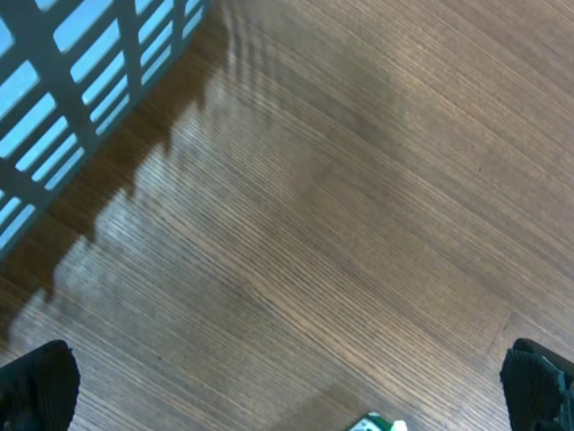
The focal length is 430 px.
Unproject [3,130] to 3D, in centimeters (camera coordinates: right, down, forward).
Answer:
(-9.1, -2.7, 13.8)

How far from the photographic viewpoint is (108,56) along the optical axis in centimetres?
17.1

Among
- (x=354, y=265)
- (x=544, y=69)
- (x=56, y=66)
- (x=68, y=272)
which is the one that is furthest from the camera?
(x=544, y=69)

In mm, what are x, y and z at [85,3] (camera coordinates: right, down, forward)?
(-63, -66, 134)

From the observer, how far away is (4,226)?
0.20 m

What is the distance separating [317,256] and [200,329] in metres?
0.09

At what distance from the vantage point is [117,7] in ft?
0.50

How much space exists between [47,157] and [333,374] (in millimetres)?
202

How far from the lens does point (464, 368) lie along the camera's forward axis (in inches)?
11.34

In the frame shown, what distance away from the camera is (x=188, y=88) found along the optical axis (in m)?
0.29

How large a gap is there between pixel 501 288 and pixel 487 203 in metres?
0.06

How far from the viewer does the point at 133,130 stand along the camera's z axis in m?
0.28

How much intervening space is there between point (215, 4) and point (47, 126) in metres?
0.19

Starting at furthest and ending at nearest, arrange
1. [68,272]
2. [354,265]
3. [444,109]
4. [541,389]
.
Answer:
[444,109] > [354,265] > [68,272] > [541,389]

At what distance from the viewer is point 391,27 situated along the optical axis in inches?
12.91

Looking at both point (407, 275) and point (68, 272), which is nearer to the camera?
point (68, 272)

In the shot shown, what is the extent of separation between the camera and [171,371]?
25.5 centimetres

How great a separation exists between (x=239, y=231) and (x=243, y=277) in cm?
3.0

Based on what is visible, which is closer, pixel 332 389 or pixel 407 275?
pixel 332 389

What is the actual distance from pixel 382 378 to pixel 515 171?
0.606 feet

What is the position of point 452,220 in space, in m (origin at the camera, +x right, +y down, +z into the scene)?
(0.119, 0.004, 0.307)

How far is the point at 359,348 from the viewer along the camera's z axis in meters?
0.28
